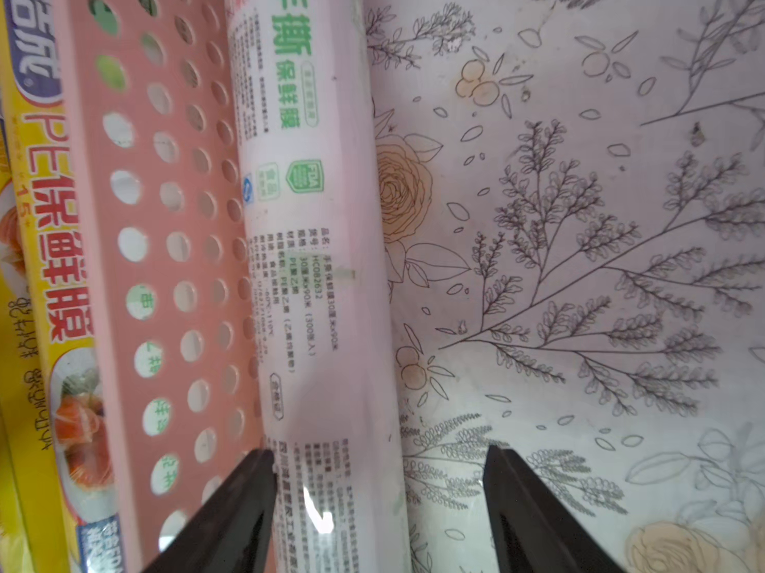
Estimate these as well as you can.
Between saying the basket @ (x=166, y=212) is on the photo's right and saying it is on the photo's left, which is the mistake, the second or the first? -> The first
Would the basket @ (x=166, y=212) be on the right or left hand side of a person facing the camera head-on? -> Right
